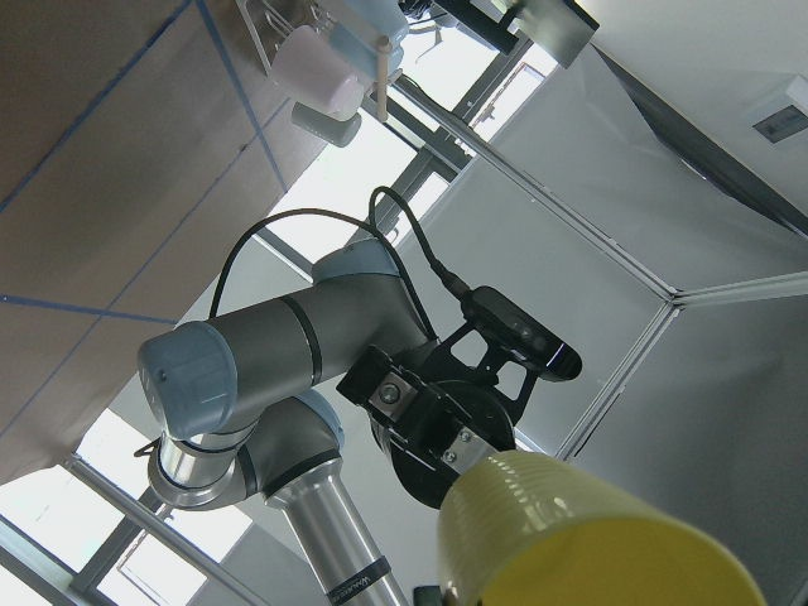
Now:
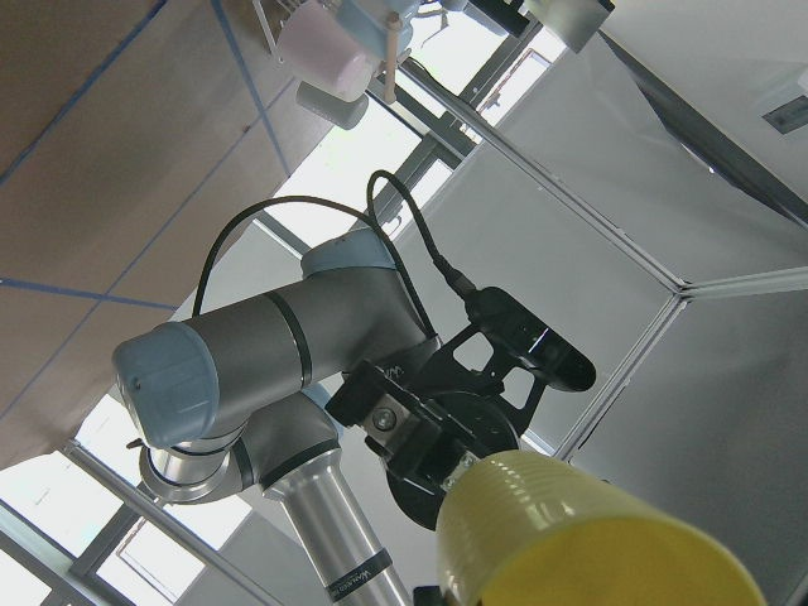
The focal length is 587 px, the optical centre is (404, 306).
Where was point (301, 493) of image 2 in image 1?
[302, 501]
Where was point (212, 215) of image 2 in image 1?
[211, 231]
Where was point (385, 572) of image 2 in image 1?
[384, 579]
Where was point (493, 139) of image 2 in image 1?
[486, 153]
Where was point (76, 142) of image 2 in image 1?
[78, 164]
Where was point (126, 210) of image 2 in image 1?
[127, 228]
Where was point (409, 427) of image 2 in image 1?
moved
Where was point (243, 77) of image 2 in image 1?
[239, 98]
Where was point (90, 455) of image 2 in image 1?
[91, 468]
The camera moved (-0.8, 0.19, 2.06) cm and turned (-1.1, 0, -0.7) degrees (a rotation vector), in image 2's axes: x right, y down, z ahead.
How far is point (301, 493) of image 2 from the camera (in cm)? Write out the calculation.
In image 1: (302, 501)
Lens distortion: small
Without the rotation = (302, 501) rotated by (1.1, 0, 0.7) degrees = (300, 487)
Disparity in y = 487 − 493 = -6 px, too small to triangulate
Depth by eye ≈ 67.0 cm
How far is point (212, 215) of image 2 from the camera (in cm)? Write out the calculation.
In image 1: (211, 231)
Lens distortion: small
Without the rotation = (211, 231) rotated by (1.1, 0, 0.7) degrees = (211, 217)
Disparity in y = 217 − 215 = 2 px, too small to triangulate
Depth by eye ≈ 110.5 cm
